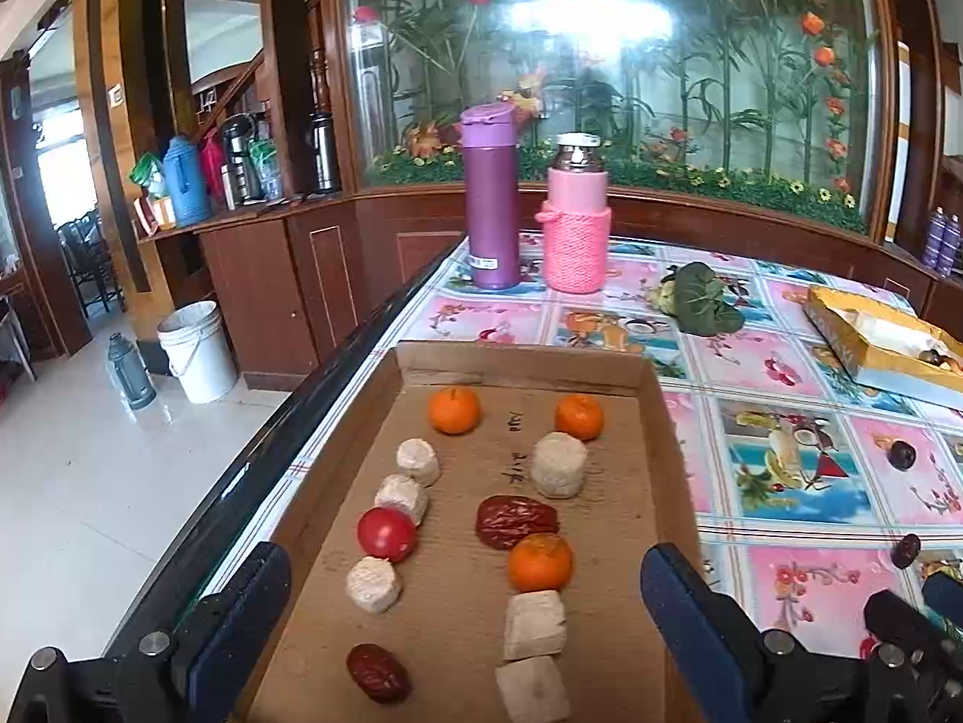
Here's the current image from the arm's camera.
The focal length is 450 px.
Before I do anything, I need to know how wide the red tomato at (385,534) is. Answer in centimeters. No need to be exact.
3 cm
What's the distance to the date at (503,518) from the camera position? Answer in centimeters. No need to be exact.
23 cm
